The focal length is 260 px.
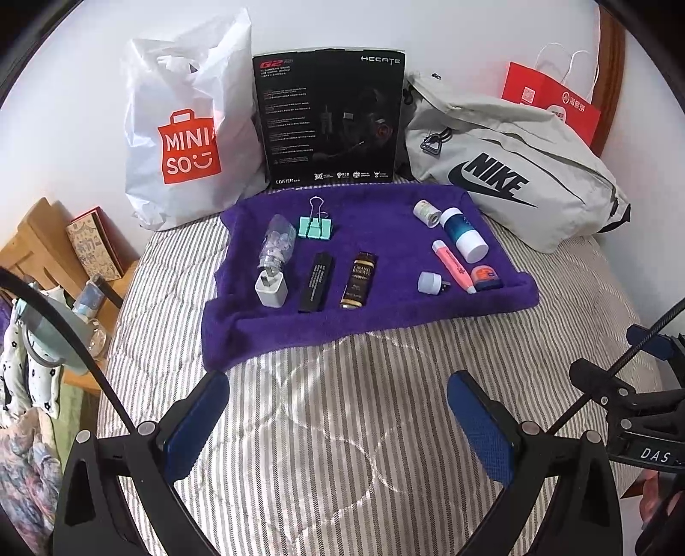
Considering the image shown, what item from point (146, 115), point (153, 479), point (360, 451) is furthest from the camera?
point (146, 115)

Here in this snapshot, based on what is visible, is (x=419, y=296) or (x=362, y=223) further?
(x=362, y=223)

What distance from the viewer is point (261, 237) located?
0.328m

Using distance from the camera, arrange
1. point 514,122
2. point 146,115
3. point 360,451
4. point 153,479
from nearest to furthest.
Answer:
point 153,479 < point 360,451 < point 146,115 < point 514,122

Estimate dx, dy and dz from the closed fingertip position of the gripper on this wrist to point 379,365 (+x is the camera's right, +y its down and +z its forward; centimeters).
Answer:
(4.0, 3.1, 11.3)

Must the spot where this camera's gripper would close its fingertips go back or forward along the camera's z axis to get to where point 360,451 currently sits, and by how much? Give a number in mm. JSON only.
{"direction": "forward", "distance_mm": 66}

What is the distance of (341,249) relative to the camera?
0.321 metres

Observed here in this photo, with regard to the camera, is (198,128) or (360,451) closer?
(360,451)

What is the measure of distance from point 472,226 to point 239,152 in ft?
1.095

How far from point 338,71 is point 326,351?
1.177ft

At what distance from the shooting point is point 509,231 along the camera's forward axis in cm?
35.7

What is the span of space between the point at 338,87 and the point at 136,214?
37.4 centimetres

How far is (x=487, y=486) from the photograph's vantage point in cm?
16.4

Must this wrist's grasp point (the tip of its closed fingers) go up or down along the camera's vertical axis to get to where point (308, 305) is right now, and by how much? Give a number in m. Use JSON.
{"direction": "up", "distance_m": 0.026}

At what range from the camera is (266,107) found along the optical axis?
293mm

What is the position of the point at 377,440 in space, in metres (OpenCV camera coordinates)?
(0.033, 0.125, 0.201)

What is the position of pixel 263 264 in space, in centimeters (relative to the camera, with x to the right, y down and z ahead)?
(-8.0, -3.4, 27.3)

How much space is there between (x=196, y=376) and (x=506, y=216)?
0.461 m

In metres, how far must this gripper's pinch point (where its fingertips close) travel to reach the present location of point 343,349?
0.123

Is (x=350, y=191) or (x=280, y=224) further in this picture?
(x=350, y=191)

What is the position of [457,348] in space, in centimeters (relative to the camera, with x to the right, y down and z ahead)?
(12.3, 5.4, 24.9)

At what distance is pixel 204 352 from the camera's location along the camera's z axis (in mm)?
208

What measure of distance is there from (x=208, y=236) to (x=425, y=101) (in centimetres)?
37.8

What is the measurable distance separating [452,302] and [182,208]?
1.264 ft

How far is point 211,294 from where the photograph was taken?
294mm

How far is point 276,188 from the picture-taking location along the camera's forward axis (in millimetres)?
411

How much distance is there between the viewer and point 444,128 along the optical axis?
0.328 meters
